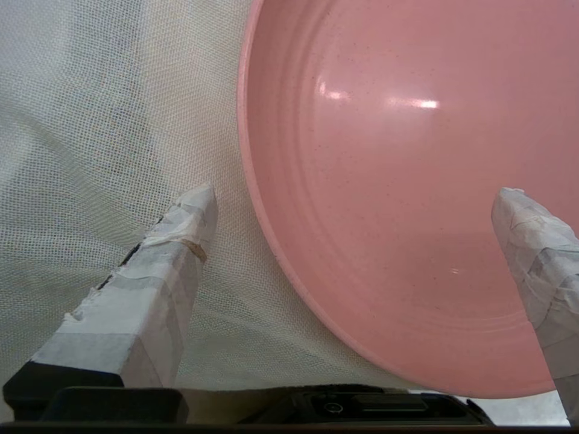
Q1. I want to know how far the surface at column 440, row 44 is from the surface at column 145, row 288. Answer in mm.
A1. 135 mm

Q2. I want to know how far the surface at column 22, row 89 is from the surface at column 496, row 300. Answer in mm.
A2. 178 mm

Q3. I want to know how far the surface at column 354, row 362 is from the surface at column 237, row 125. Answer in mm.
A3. 97 mm

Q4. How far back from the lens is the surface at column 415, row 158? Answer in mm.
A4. 147 mm

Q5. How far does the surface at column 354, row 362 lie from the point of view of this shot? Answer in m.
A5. 0.149 m

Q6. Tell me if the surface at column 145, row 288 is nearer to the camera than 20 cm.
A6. yep

